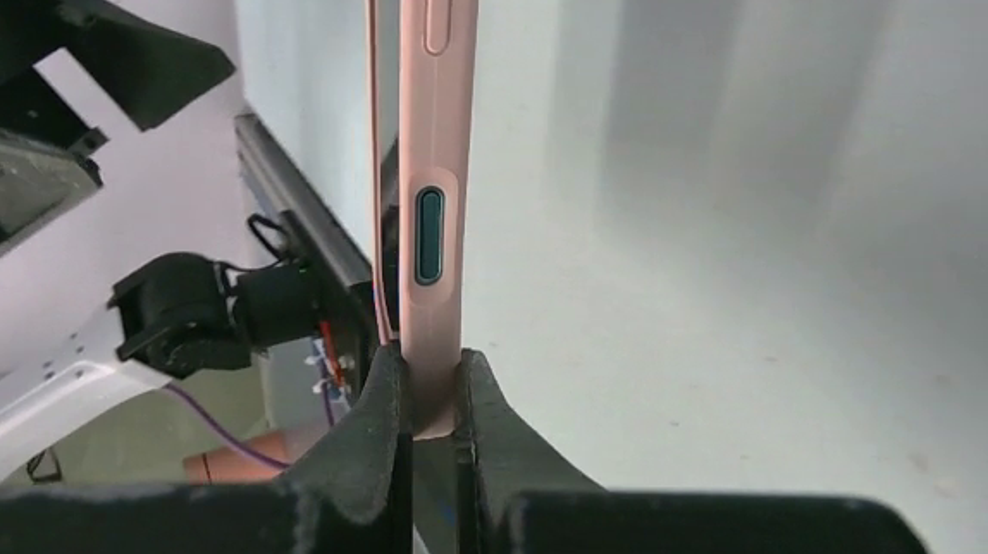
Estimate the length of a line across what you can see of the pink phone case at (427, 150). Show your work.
Real size ≈ 1.1 cm
Edges: (399, 150), (466, 152)
Apparent size = sqrt((466 - 399)^2 + (152 - 150)^2) = 67 px
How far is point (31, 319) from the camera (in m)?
0.790
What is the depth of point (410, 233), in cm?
11.7
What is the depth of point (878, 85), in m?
0.136
